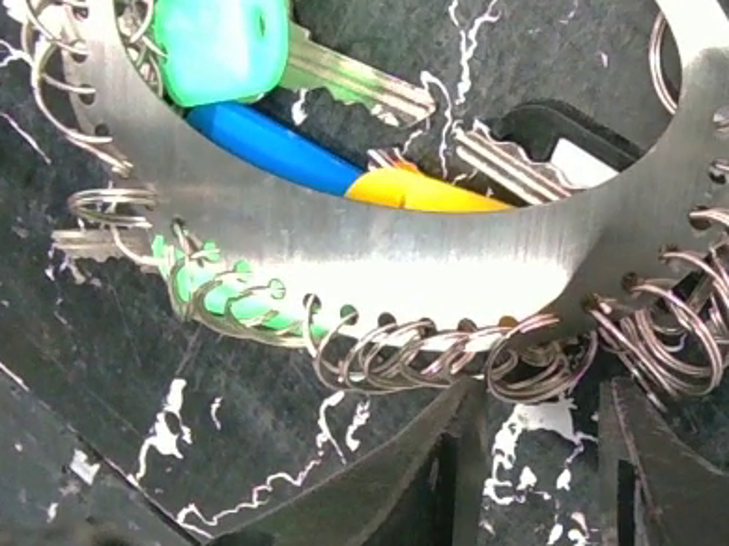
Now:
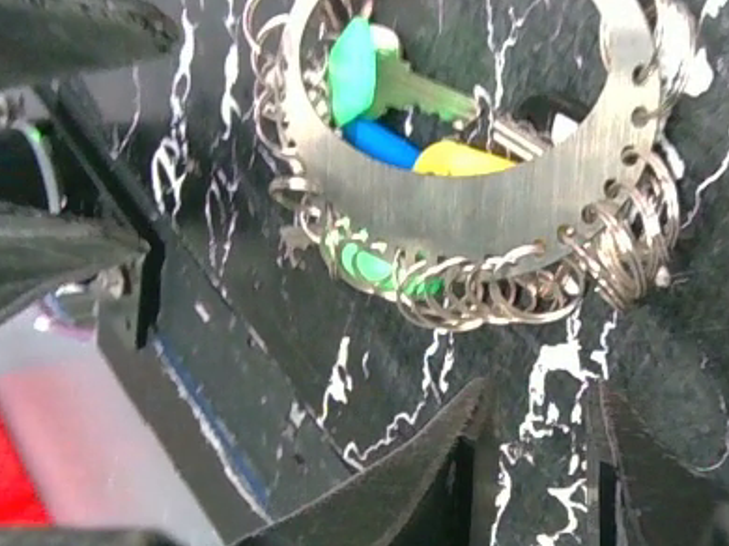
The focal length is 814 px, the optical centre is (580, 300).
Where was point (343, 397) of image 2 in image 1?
[174, 450]
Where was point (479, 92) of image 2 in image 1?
[430, 81]
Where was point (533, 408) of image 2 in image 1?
[498, 472]
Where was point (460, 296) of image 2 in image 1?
[412, 361]
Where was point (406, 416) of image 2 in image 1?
[287, 476]
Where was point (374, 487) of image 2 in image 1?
on the gripper
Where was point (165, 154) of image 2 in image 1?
out of view
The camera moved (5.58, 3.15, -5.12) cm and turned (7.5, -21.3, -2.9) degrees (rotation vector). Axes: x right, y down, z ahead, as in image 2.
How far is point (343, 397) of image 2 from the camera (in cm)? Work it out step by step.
In image 1: (174, 450)
Lens distortion: small
Without the rotation = (174, 450) rotated by (-7.5, 21.3, 2.9) degrees = (491, 530)
Parallax in x = 491 − 343 = 148 px
Pixels from centre = 491 − 580 = -89 px
Depth = (focal length × move right − pixels from centre × move ahead) / parallax = (814 × 5.58 − (-89) × (-5.12)) / 148 = (4542.12 − 455.68) / 148 = 4086.44 / 148 = 27.6 cm
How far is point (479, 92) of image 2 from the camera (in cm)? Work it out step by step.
In image 1: (430, 81)
Lens distortion: small
Without the rotation = (430, 81) rotated by (-7.5, 21.3, 2.9) degrees = (745, 193)
Parallax in x = 745 − 479 = 266 px
Pixels from centre = 745 − 580 = 165 px
Depth = (focal length × move right − pixels from centre × move ahead) / parallax = (814 × 5.58 − 165 × (-5.12)) / 266 = (4542.12 − (-844.8)) / 266 = 5386.92 / 266 = 20.3 cm
